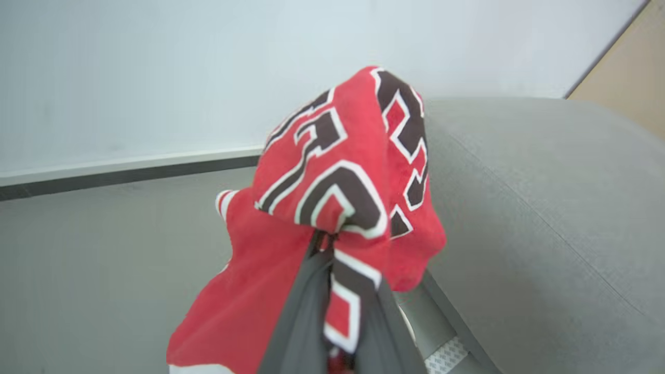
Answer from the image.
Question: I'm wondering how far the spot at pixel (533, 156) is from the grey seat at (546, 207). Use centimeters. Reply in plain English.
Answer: Straight-line distance, the grey seat at (546, 207) to the spot at pixel (533, 156): 12.2 cm.

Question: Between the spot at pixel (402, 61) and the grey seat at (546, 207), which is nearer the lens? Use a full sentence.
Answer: Comparing how far the grey seat at (546, 207) and the spot at pixel (402, 61) are from the camera, the nearer is the grey seat at (546, 207).

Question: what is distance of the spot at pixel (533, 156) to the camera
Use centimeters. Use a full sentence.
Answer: Measured from the camera, the spot at pixel (533, 156) is 44.9 cm away.

